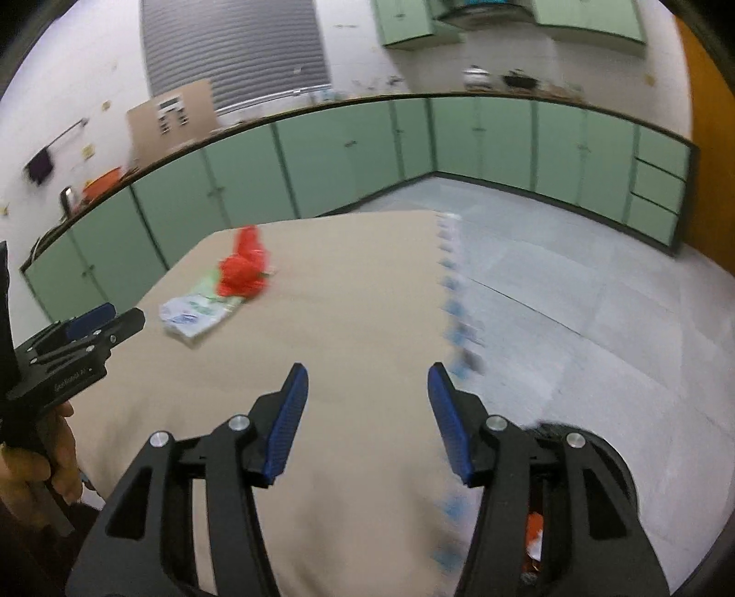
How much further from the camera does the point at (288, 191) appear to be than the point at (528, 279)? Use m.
0.52 metres
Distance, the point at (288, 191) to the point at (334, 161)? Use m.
0.36 metres
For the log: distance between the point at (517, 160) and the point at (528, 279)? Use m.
1.12 metres
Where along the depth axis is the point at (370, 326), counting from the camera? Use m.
0.27 metres
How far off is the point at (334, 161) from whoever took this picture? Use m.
1.63 metres
